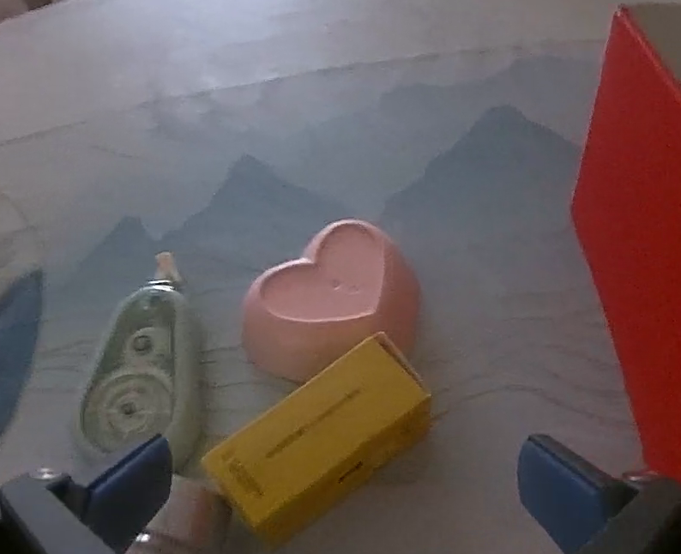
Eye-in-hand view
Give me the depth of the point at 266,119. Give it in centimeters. 33.3cm
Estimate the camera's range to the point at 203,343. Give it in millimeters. 251mm
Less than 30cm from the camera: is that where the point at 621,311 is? Yes
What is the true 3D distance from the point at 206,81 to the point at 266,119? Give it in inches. 2.3in
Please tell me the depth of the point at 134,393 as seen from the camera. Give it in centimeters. 22.6cm
